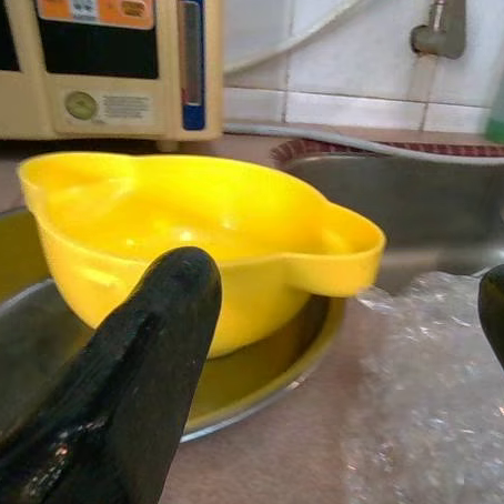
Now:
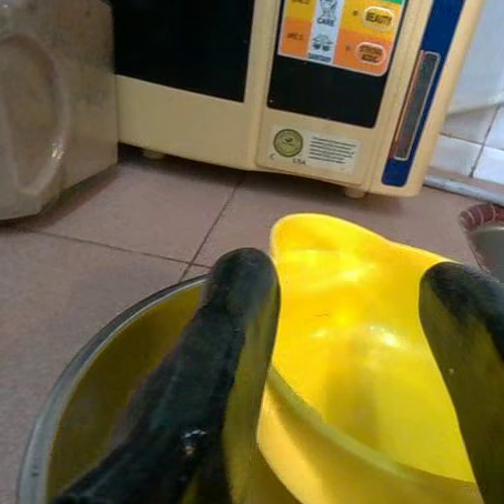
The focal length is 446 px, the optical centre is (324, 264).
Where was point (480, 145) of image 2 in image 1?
[283, 92]
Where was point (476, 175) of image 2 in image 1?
[288, 120]
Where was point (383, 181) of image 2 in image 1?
[184, 127]
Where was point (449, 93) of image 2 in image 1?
[218, 36]
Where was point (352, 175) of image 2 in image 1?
[154, 127]
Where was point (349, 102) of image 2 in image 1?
[128, 57]
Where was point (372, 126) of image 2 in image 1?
[157, 77]
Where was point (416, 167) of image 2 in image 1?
[211, 109]
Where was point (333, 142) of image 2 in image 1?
[125, 98]
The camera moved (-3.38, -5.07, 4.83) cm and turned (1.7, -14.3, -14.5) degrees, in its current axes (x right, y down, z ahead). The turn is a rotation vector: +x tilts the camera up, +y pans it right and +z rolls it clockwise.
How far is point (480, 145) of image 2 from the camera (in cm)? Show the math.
In image 1: (283, 92)
Lens distortion: small
Without the rotation = (283, 92) rotated by (-1.7, 14.3, 14.5) degrees = (437, 113)
Shift in x = 437 - 480 = -43 px
Pixels from centre = 437 - 324 = 113 px
Depth = (focal length · move right - pixels from centre · move ahead) / shift = (446 · (-3.38) - 113 · 4.83) / (-43) = (-1507.48 - 545.79) / (-43) = -2053.27 / (-43) = 47.8 cm
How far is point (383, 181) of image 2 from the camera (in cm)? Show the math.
In image 1: (184, 127)
Lens distortion: small
Without the rotation = (184, 127) rotated by (-1.7, 14.3, 14.5) degrees = (334, 130)
Shift in y = 130 - 181 = -51 px
Pixels from centre = 130 - 264 = -134 px
Depth = (focal length · move down - pixels from centre · move ahead) / shift = (446 · (-5.07) - (-134) · 4.83) / (-51) = (-2261.22 - (-647.22)) / (-51) = -1614 / (-51) = 31.6 cm
